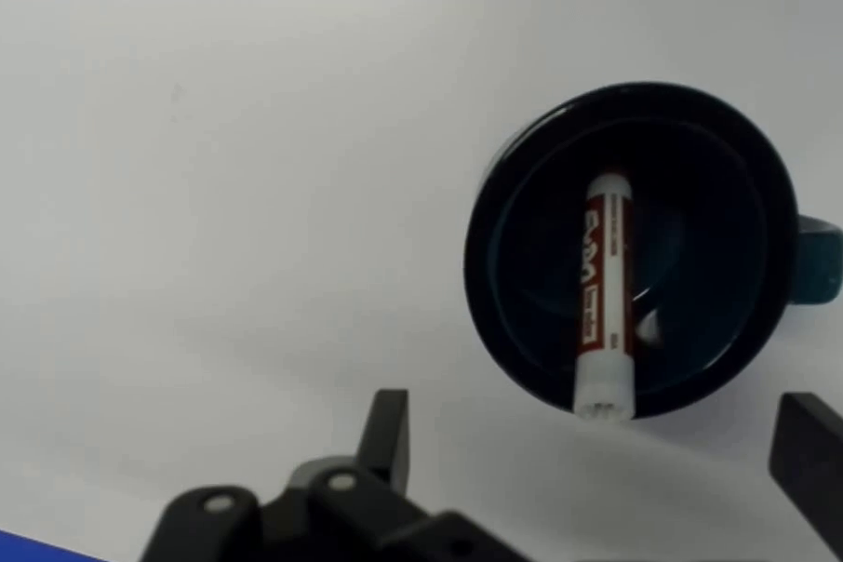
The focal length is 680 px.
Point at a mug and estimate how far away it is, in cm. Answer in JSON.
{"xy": [736, 257], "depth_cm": 23.8}
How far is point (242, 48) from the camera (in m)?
0.27
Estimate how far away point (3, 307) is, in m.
0.30
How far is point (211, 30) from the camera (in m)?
0.27
